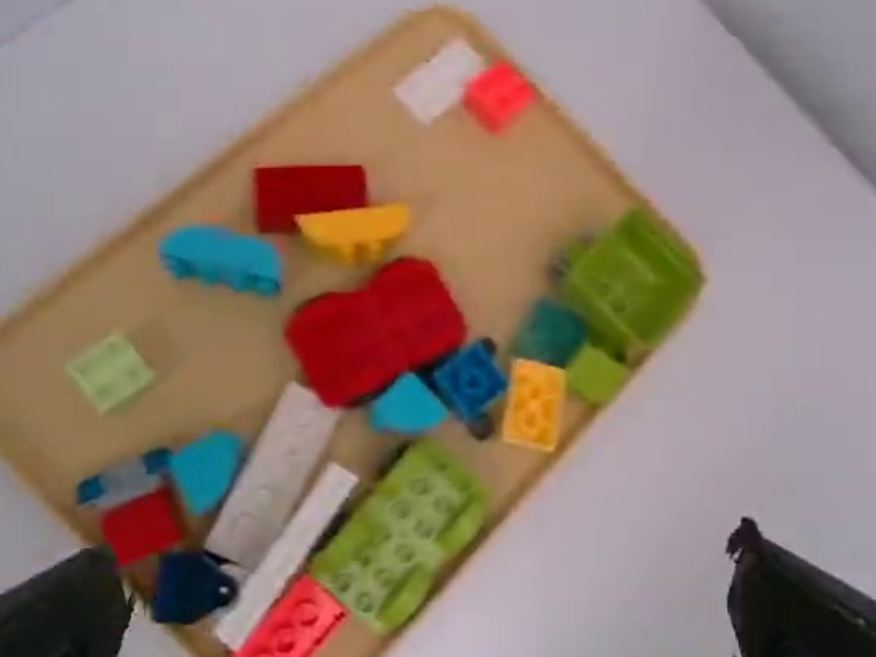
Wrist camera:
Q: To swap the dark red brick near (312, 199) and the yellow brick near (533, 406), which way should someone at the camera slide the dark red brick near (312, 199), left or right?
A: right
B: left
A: A
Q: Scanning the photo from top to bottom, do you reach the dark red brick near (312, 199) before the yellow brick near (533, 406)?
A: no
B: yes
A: B
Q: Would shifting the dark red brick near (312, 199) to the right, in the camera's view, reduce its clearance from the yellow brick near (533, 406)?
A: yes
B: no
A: A
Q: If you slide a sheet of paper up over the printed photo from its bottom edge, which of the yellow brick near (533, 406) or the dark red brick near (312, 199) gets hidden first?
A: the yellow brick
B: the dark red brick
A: A
